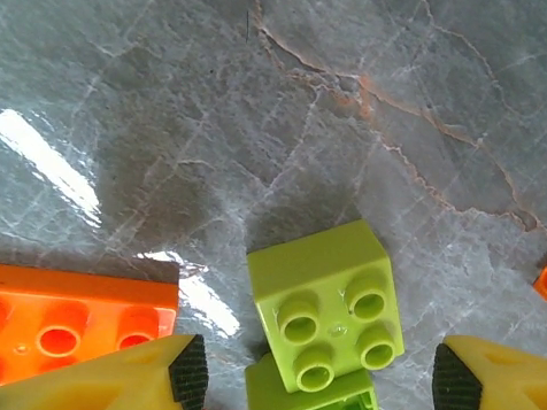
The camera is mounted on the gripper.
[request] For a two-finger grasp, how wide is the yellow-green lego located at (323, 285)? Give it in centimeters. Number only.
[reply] 3.1
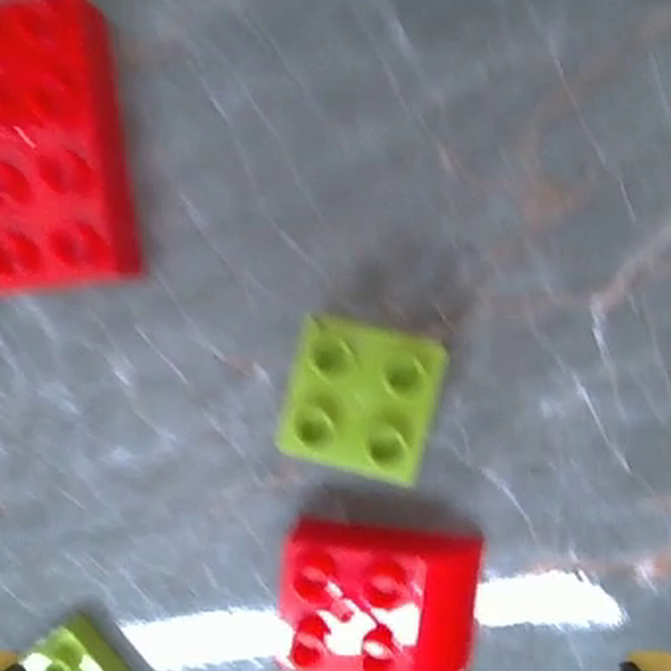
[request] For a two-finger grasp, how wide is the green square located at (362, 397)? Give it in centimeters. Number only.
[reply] 3.2
